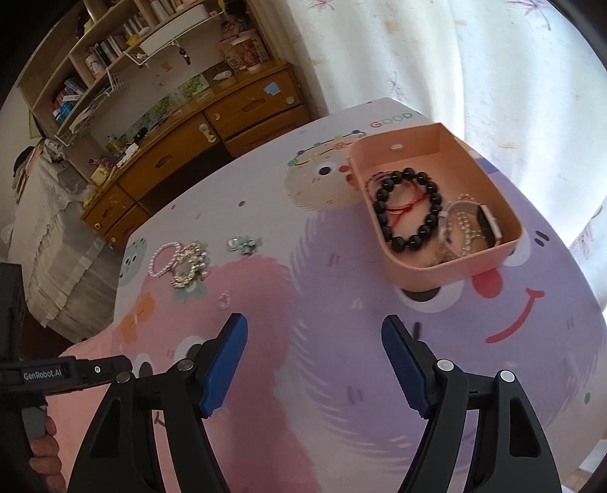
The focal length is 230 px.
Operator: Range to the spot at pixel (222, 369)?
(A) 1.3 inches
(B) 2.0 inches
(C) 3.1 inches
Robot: C
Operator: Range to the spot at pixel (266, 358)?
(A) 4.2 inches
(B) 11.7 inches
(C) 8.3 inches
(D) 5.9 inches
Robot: C
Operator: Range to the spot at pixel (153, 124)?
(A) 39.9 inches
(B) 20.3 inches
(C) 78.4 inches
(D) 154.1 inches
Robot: A
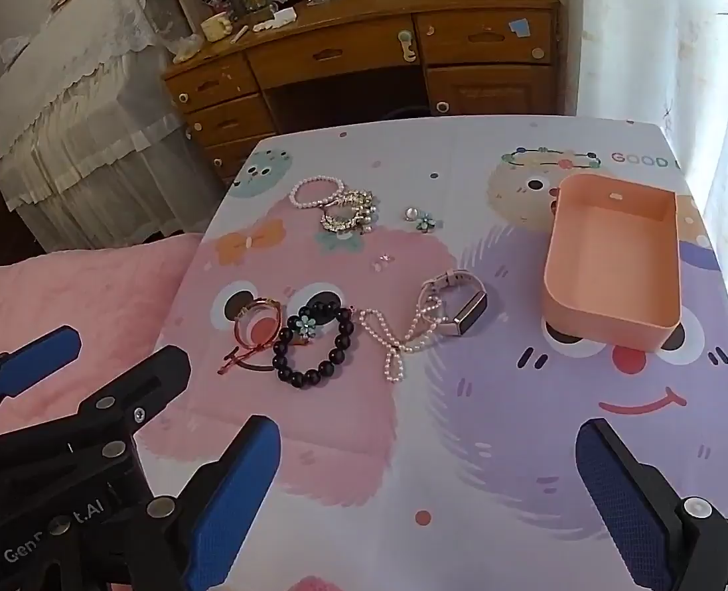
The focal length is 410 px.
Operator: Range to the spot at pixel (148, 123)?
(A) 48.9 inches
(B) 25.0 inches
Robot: A
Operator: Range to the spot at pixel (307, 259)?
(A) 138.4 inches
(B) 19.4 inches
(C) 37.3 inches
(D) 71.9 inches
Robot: B
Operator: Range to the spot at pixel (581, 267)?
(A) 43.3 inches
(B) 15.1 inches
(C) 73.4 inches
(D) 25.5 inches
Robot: B
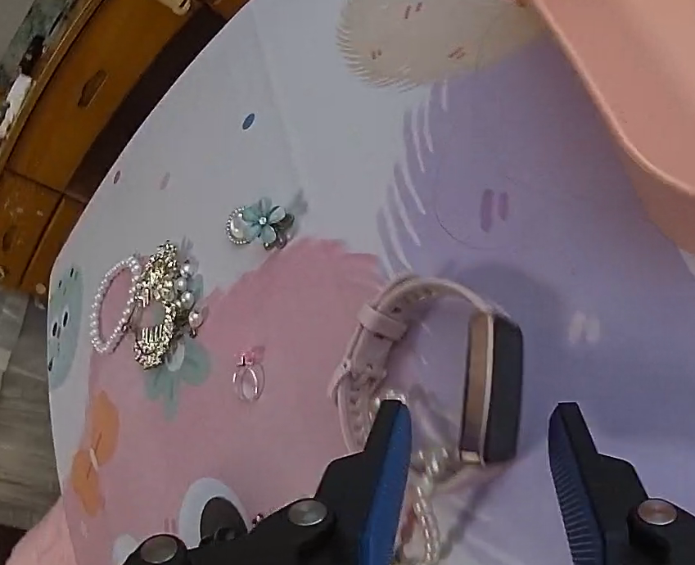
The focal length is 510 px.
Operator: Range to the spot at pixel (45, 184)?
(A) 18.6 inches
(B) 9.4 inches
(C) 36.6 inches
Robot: C
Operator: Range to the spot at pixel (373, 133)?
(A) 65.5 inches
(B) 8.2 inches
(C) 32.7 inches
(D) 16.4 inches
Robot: B
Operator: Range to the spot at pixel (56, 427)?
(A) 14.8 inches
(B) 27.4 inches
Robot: A
